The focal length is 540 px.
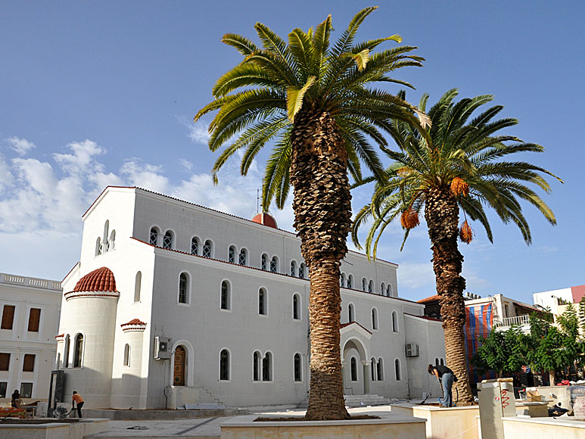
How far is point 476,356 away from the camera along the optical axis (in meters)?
39.0

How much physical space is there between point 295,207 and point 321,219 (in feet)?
3.02

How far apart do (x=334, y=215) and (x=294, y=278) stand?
60.0 ft

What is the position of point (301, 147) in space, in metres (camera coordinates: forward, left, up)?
(14.88, -0.25, 1.98)

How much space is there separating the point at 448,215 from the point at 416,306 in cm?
2526

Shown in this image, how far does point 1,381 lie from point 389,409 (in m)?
25.0

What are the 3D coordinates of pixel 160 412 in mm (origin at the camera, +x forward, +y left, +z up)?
(22552, 5462, -8019)

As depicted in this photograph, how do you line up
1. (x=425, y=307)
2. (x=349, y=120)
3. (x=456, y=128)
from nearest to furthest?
(x=349, y=120) < (x=456, y=128) < (x=425, y=307)

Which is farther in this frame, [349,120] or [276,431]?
[349,120]

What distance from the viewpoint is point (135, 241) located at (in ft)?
88.8

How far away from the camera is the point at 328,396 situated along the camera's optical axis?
1305 cm

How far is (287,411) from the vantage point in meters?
26.9

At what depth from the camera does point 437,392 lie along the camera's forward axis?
3959cm

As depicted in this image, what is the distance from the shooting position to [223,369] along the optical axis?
27306 mm

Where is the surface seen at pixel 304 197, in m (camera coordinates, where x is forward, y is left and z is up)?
(14.51, -0.32, 0.58)

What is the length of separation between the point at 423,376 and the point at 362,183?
75.7 feet

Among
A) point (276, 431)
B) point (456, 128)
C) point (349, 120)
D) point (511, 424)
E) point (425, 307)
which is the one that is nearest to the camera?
point (276, 431)

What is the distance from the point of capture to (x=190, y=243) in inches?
1211

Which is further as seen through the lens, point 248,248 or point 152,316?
point 248,248

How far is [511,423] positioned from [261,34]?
1204 centimetres

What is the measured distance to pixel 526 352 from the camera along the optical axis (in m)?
35.1

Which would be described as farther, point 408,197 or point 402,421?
point 408,197

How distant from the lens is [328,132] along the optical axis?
14.8 meters
